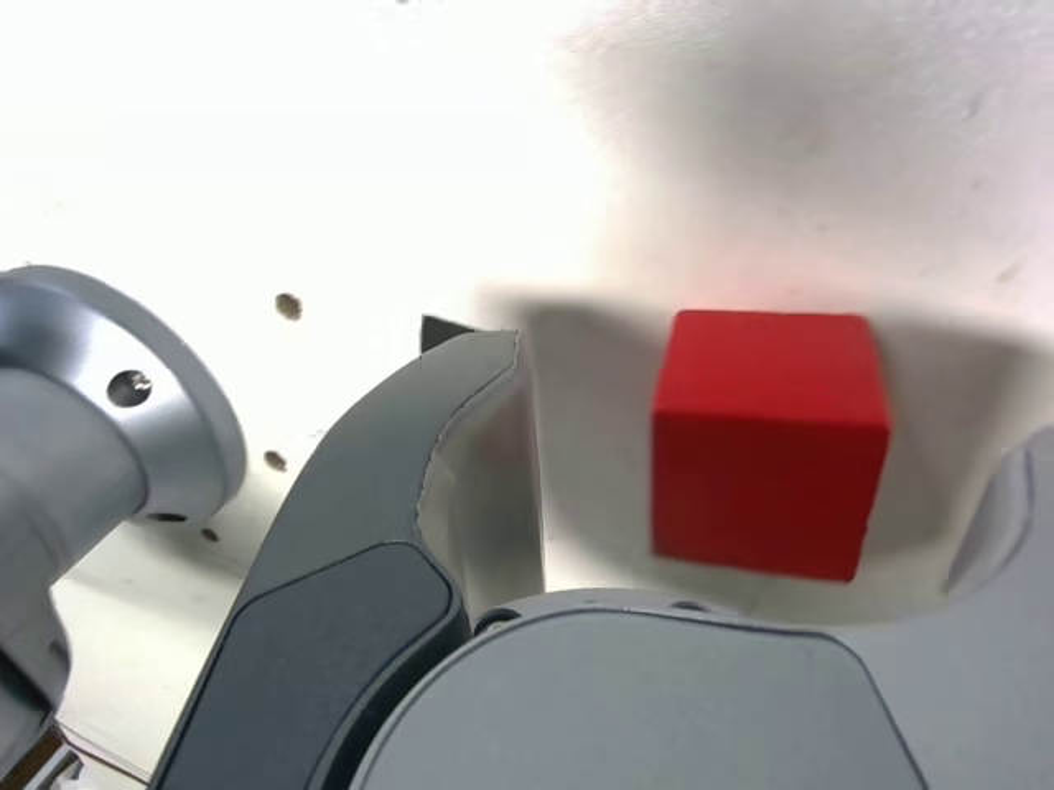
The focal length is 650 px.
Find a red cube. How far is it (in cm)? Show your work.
Pixel: (769, 415)
Edge pixels: (653, 442), (887, 449)
Size in pixels = sqrt((887 - 653)^2 + (449 - 442)^2) = 234 px
Real size: about 3.7 cm
Distance = focal length * real size / size in pixels = 650 * 3.7 / 234 = 10.3 cm
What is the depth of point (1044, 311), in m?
0.12
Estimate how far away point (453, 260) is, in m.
0.16
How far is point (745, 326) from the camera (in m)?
0.13
